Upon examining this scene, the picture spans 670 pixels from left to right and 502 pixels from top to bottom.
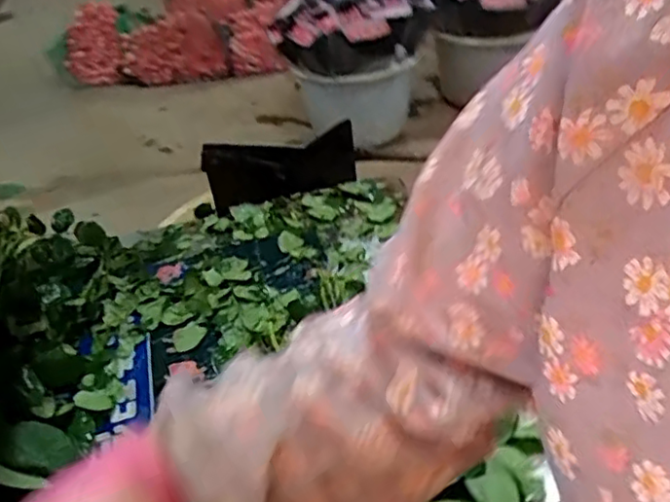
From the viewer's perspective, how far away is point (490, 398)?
14.42 inches

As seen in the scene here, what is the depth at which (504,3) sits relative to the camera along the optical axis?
2.649 metres

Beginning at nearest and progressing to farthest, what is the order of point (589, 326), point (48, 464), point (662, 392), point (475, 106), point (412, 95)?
1. point (662, 392)
2. point (589, 326)
3. point (475, 106)
4. point (48, 464)
5. point (412, 95)

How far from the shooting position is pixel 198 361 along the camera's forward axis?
81.6cm

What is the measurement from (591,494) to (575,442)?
23 mm

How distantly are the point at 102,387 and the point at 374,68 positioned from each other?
176.8cm

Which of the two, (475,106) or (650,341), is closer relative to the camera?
(650,341)

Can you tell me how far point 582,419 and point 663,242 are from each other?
8.9 cm

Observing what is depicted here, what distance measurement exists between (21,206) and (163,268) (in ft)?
4.946

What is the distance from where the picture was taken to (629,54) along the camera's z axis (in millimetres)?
226

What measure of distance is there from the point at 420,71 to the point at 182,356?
2.150 m

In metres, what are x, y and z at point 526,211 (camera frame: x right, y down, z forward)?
(0.085, -0.018, 0.290)

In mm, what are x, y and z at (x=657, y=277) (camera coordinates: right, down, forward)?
(116, 10, 237)

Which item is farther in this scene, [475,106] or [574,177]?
[475,106]

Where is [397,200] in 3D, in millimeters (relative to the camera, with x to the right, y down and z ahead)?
(104, -83, 1073)

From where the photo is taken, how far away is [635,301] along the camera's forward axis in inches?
9.71

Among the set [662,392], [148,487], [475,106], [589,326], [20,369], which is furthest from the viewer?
[20,369]

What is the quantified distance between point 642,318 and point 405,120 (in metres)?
2.640

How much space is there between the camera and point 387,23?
2389 mm

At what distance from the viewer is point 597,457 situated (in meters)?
0.277

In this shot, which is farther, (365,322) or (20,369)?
(20,369)

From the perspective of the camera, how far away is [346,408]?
392 mm

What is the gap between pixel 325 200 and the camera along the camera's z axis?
3.624 feet
